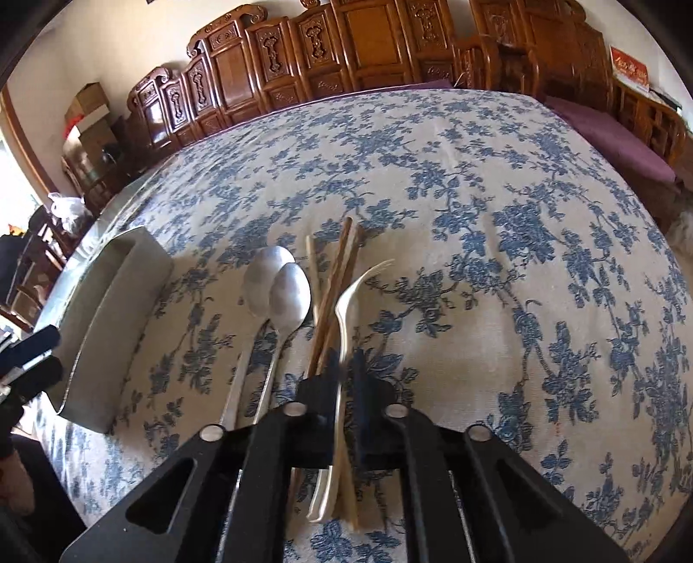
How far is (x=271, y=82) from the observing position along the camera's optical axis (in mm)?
940

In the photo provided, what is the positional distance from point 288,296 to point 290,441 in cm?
10.8

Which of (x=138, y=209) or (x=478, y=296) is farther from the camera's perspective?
(x=138, y=209)

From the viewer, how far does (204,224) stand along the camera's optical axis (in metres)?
0.273

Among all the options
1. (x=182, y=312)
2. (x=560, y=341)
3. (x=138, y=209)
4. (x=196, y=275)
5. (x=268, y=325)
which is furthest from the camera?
(x=138, y=209)

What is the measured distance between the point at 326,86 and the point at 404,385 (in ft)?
4.117

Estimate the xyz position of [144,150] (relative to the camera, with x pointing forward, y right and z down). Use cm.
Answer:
(130.1, -144.7, -102.5)

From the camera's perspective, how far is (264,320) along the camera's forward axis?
0.170 meters

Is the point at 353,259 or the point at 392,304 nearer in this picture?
the point at 392,304

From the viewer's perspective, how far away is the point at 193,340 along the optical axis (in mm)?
175

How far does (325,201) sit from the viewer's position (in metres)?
0.231

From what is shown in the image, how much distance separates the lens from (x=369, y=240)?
0.188 m

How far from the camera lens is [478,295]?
142 mm

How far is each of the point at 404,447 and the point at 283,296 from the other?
0.123 metres

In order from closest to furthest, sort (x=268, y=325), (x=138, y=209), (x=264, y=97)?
1. (x=268, y=325)
2. (x=138, y=209)
3. (x=264, y=97)

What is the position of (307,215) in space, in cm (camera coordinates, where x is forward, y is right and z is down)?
(22.4, -3.3, -6.7)

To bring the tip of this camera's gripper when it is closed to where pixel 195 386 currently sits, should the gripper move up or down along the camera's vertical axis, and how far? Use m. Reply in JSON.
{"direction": "down", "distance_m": 0.027}

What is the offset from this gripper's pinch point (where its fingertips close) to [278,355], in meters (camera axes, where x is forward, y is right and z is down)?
(0.021, -0.040, 0.000)

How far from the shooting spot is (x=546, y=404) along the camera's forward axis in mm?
96

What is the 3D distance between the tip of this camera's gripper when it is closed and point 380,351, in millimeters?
21

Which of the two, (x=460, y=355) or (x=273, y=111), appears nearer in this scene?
(x=460, y=355)

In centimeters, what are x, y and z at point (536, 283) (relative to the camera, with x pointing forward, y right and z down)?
(13.5, 11.9, -0.6)

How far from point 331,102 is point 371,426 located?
0.590 metres

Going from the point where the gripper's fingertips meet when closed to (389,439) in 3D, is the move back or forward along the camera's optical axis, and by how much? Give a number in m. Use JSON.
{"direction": "back", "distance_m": 0.060}

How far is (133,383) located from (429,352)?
0.233 m

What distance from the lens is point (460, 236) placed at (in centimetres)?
17.1

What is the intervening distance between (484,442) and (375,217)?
0.575ft
